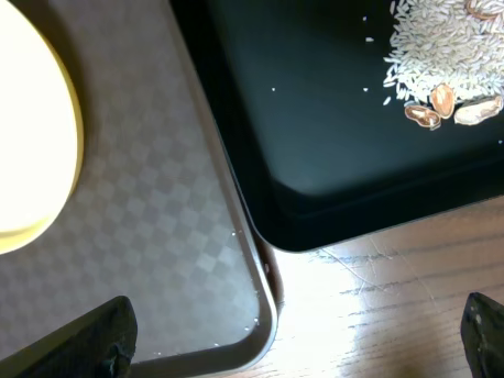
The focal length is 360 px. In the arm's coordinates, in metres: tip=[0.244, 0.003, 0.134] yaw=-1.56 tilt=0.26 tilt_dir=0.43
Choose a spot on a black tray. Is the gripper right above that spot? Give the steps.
Black tray: pixel (344, 171)
Going straight down, the gripper lands at: (316, 208)
Gap right in the picture ≈ 0.018 m
Gap up in the picture ≈ 0.025 m
Picture right, in the arm's axes = (cos(yaw), sin(yaw)) = (cos(-1.56), sin(-1.56)) = (0.011, -1.000)
Picture up, in the arm's axes = (-sin(yaw), cos(yaw)) = (1.000, 0.011)
Move = gap right * picture right + gap up * picture up = 0.018 * (0.011, -1.000) + 0.025 * (1.000, 0.011) = (0.025, -0.018) m
New position = tip + move = (0.244, 0.003) + (0.025, -0.018) = (0.269, -0.015) m
Length of the move = sqrt(0.025^2 + (-0.018)^2) = 0.031 m
Lined up (within 0.02 m)? 0.031 >= 0.02, so no
